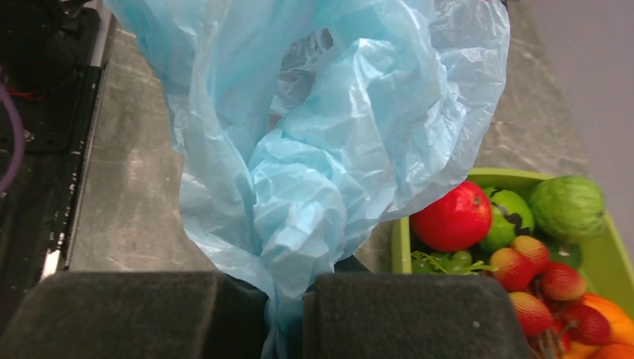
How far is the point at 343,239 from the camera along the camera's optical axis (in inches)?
3.57

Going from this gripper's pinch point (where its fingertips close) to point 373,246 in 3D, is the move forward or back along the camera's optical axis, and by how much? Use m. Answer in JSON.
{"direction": "forward", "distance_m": 0.240}

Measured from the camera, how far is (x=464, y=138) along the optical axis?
111 millimetres

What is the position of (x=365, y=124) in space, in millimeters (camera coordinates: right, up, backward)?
(12, 15, -93)

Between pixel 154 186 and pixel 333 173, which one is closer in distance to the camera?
pixel 333 173

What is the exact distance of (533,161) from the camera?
49.3cm

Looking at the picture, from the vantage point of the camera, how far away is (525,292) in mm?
305

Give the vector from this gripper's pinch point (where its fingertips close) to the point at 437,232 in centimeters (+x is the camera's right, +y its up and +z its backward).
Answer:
(11.9, -3.5, -16.9)

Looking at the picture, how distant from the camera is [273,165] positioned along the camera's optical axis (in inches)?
3.58

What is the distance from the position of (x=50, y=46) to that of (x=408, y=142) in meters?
0.392

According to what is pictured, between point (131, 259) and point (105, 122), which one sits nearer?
point (131, 259)

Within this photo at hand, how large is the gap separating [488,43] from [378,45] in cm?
4.3

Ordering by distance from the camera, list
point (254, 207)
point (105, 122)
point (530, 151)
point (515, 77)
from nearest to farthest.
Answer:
point (254, 207)
point (105, 122)
point (530, 151)
point (515, 77)

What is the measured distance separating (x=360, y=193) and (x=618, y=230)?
0.579 meters

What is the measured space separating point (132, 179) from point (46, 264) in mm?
109

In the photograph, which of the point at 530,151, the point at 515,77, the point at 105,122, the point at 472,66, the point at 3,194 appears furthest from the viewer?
the point at 515,77

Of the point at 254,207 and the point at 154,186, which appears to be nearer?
the point at 254,207

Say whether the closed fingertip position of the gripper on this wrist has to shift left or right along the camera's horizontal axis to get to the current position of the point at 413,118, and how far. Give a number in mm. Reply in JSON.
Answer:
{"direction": "right", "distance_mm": 34}

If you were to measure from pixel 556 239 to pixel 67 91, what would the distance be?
23.03 inches

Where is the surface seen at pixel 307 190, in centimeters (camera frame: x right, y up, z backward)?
(-0.4, -0.3, -8.5)

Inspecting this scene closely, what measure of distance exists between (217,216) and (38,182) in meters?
0.359

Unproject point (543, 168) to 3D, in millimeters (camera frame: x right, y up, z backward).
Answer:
(340, 14, -494)

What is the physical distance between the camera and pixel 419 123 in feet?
0.335

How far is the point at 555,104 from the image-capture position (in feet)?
1.808

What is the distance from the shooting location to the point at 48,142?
0.343m

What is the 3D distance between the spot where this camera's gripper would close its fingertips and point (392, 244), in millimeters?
233

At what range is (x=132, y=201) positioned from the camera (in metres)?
0.347
